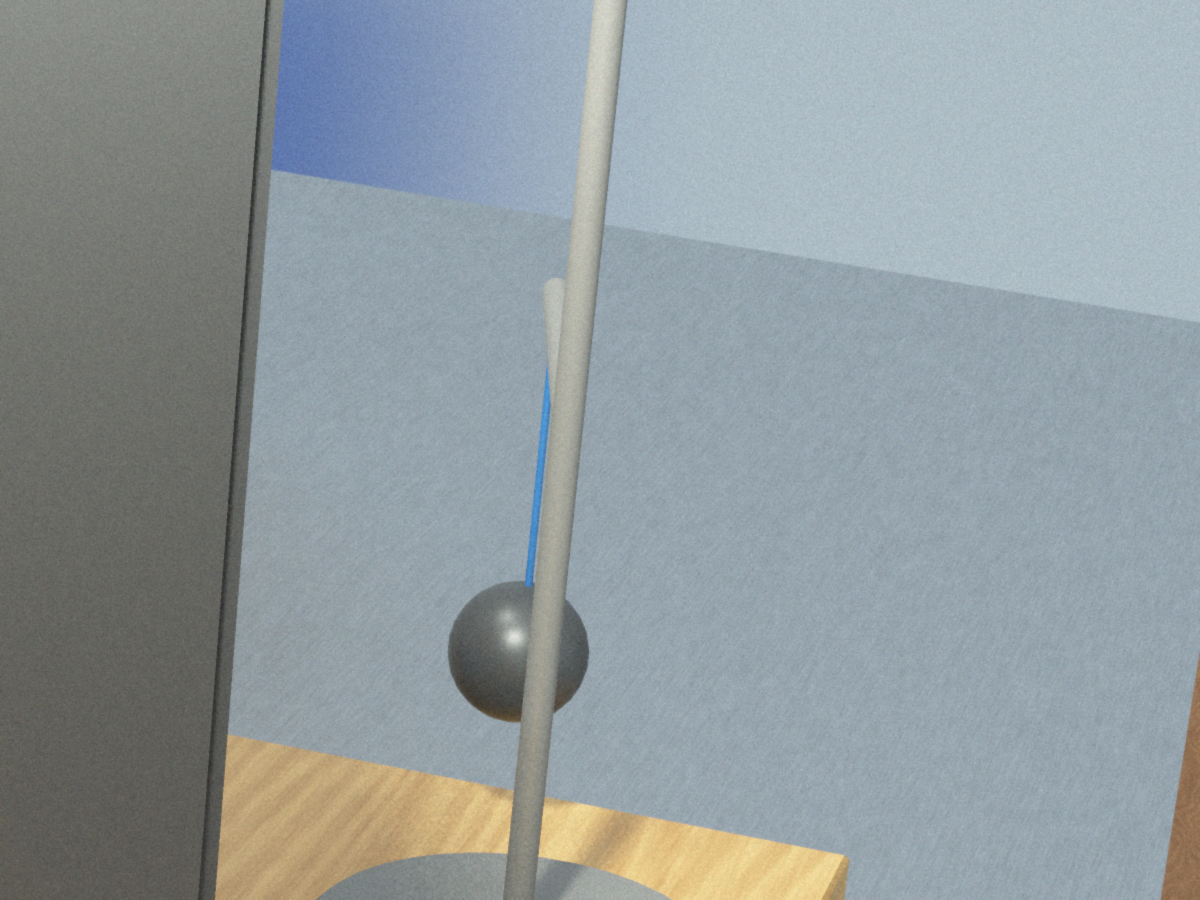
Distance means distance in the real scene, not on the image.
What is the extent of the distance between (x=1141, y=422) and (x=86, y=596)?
4.34 meters

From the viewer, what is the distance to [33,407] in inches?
39.81

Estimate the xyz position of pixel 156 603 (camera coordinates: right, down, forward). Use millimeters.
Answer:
(-116, 40, 1034)

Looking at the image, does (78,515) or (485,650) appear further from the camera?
(485,650)

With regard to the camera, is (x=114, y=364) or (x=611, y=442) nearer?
(x=114, y=364)

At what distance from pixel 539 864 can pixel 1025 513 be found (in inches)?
135.16

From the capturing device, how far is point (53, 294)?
1003 mm

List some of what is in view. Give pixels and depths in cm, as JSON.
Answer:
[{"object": "ball", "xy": [503, 651], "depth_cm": 147.1}]

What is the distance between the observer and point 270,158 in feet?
3.29

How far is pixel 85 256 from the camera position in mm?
1001

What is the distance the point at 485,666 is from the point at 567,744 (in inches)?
100.09

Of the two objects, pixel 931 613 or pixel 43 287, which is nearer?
pixel 43 287

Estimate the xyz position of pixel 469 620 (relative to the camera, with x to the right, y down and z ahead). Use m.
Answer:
(-0.049, 0.064, 1.481)

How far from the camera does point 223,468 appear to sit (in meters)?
1.02

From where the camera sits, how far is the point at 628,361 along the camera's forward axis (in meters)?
5.31

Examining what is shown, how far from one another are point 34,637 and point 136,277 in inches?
3.98

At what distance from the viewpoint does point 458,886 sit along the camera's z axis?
144.9 centimetres

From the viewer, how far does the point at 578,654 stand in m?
1.48
